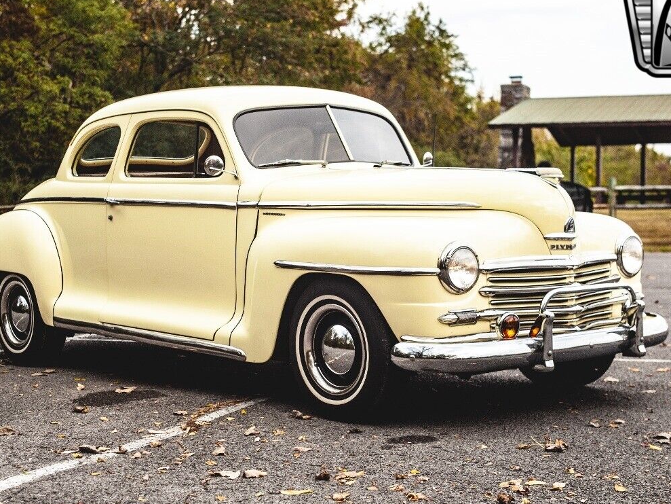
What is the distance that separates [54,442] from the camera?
5.10 m

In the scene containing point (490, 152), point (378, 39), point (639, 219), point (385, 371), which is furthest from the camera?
point (490, 152)

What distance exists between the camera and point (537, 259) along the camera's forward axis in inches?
212

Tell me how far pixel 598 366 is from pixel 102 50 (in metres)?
23.1

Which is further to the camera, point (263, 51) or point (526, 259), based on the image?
point (263, 51)

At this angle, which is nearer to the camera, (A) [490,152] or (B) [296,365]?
(B) [296,365]

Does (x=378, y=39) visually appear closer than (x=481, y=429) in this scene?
No

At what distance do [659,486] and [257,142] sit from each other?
10.7ft

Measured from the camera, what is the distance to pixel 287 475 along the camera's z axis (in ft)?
14.9

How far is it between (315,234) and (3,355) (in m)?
3.59

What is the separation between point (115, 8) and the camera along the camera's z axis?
27.7 metres

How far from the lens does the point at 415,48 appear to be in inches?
1903

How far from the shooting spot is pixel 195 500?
164 inches

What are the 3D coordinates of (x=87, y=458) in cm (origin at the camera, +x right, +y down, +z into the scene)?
(-123, 103, 480)

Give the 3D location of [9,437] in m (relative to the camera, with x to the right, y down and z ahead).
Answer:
(-1.75, 1.00, 5.18)

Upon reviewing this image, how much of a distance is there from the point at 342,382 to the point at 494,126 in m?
28.3

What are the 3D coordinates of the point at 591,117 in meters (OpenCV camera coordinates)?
(8.43, -4.43, 32.07)

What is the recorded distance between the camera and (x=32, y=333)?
739 centimetres

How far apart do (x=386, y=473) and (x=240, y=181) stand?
2.30 m

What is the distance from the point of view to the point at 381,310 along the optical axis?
5.24 m

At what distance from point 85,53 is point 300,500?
986 inches

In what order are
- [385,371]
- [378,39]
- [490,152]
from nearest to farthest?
1. [385,371]
2. [378,39]
3. [490,152]

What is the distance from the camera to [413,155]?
24.0 feet
